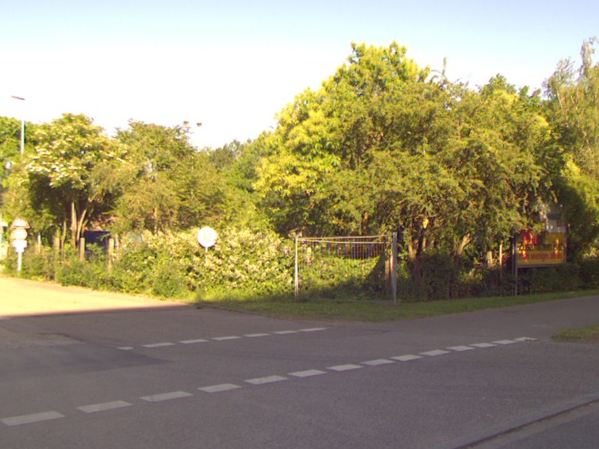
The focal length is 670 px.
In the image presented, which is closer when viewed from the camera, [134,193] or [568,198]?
[134,193]

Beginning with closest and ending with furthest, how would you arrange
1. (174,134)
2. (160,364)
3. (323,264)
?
(160,364) < (323,264) < (174,134)

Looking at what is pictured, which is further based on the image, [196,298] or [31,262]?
[31,262]

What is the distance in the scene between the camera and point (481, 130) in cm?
1913

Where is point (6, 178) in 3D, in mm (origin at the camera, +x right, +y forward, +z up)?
(-14068, 31646, 2116)

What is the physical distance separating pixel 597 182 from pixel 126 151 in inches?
793

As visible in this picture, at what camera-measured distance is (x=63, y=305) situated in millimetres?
16412

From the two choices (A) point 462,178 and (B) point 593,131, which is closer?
(A) point 462,178

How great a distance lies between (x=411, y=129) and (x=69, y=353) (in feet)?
60.7

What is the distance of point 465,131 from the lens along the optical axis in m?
21.8

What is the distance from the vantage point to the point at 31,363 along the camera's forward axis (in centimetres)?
828

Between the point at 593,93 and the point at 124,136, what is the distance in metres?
29.2

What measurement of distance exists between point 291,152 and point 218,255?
4.35m

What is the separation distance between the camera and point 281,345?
10361mm

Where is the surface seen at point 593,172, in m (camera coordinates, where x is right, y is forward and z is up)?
(13.16, 31.01, 2.24)

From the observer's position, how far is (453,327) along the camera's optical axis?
1298cm

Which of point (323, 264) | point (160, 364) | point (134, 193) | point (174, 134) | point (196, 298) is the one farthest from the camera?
point (174, 134)

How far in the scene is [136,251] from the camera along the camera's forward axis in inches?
871

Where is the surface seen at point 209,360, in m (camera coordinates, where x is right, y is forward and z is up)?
(-1.21, 8.84, -1.74)

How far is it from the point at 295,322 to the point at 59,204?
18.5 meters

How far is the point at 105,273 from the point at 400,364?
15900mm

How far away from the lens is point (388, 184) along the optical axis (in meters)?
19.6

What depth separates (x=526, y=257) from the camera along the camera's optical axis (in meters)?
27.8
